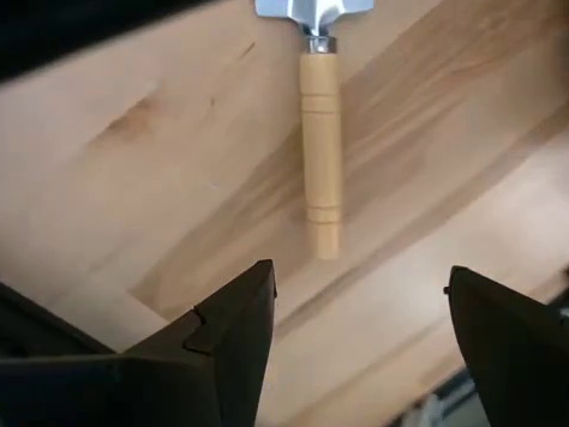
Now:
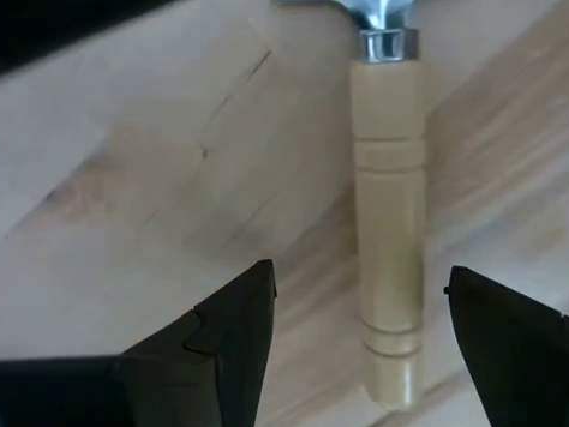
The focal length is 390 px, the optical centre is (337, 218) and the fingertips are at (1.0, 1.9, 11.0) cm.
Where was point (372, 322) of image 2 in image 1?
[311, 208]
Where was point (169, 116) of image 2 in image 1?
[193, 77]
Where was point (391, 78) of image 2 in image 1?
[322, 62]
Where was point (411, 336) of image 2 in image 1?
[337, 211]
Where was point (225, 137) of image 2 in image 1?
[225, 92]
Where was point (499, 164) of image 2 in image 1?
[383, 119]
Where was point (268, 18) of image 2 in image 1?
[252, 24]
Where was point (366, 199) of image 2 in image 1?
[308, 131]
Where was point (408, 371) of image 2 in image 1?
[335, 232]
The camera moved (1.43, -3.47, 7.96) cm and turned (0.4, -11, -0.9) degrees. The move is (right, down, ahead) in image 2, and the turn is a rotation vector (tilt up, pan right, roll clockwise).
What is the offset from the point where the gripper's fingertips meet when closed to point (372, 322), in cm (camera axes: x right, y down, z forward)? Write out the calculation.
Match in image 1: (311, 208)
Lens distortion: small
Without the rotation = (311, 208) rotated by (-0.4, 11, 0.9) degrees = (386, 211)
Parallax in y = 211 - 322 = -111 px
Pixels from centre = 211 - 218 = -7 px
Depth = (focal length × move down - pixels from centre × move ahead) / parallax = (390 × (-3.47) - (-7) × 7.96) / (-111) = (-1353.3 - (-55.72)) / (-111) = -1297.58 / (-111) = 11.7 cm
Right of the camera = (x - centre x) × depth / focal length = (372 - 337) × 11.7 / 390 = 1.1 cm
Down from the camera = (y - centre y) × depth / focal length = (322 - 218) × 11.7 / 390 = 3.1 cm
Offset = (right, down, depth) - fingertips = (1.1, 3.1, 11.7) - (1.0, 1.9, 11.0) = (0.1, 1.2, 0.7) cm
Between the fingers? maybe
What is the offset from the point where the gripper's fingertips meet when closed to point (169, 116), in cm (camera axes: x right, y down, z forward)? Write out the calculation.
Match in image 1: (193, 77)
Lens distortion: small
Without the rotation = (193, 77) rotated by (-0.4, 11, 0.9) degrees = (276, 85)
Parallax in x = 276 - 169 = 107 px
Pixels from centre = 276 - 337 = -61 px
Depth = (focal length × move right - pixels from centre × move ahead) / parallax = (390 × 1.43 - (-61) × 7.96) / 107 = (557.7 - (-485.56)) / 107 = 1043.26 / 107 = 9.8 cm
Right of the camera = (x - centre x) × depth / focal length = (169 - 337) × 9.8 / 390 = -4.2 cm
Down from the camera = (y - centre y) × depth / focal length = (116 - 218) × 9.8 / 390 = -2.6 cm
Offset = (right, down, depth) - fingertips = (-4.2, -2.6, 9.8) - (1.0, 1.9, 11.0) = (-5.2, -4.5, -1.2) cm
Between the fingers? no
